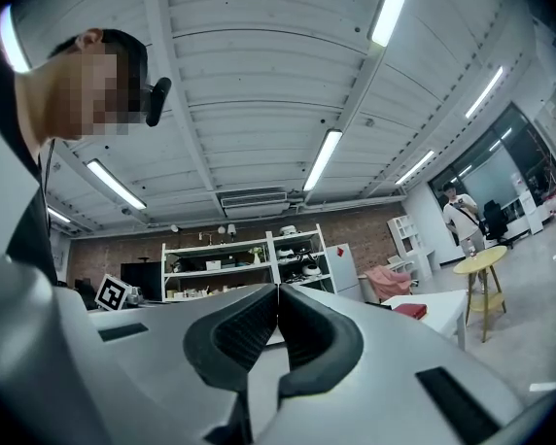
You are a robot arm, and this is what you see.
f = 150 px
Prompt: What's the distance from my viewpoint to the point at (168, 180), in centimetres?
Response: Around 220.9 cm

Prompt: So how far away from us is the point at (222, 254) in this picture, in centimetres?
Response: Around 307.3 cm

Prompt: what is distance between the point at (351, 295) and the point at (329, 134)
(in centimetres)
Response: Around 278.2 cm

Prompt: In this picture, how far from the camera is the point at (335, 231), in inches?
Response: Around 147.1 in

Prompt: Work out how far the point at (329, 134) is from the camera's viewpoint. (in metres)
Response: Around 1.523 m

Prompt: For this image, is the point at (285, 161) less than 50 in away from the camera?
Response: No

